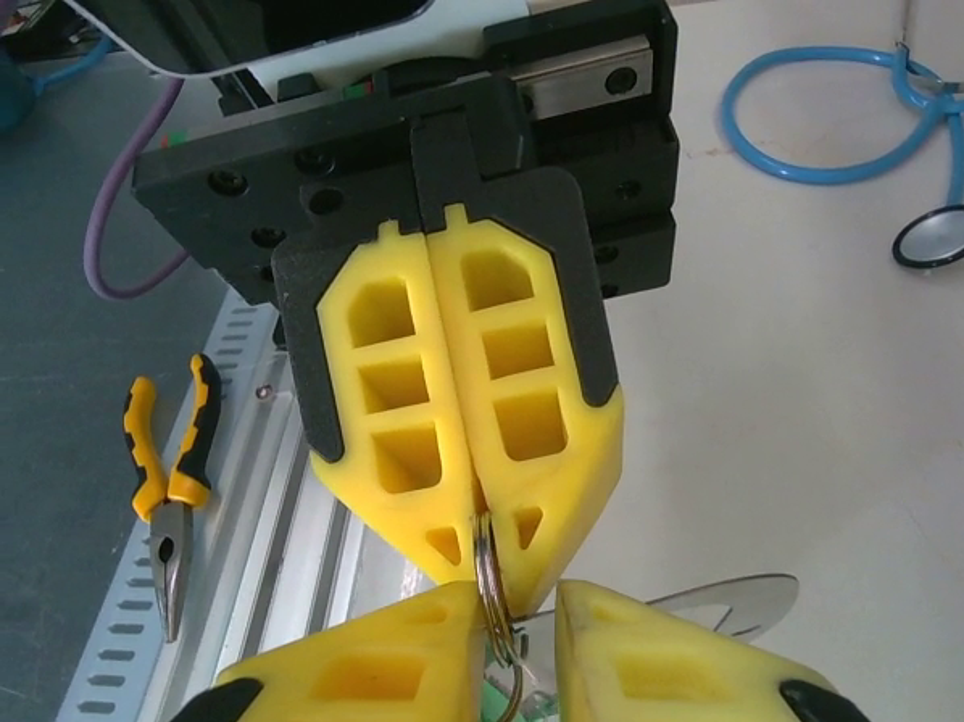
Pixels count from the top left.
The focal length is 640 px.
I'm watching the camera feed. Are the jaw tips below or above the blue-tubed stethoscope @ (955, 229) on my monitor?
In the 2D image, the jaw tips are below the blue-tubed stethoscope @ (955, 229).
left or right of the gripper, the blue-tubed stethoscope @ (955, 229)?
right
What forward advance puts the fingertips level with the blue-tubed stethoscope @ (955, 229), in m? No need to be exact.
I'd say 0.27 meters.
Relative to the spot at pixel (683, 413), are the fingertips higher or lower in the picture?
The fingertips are lower in the picture.
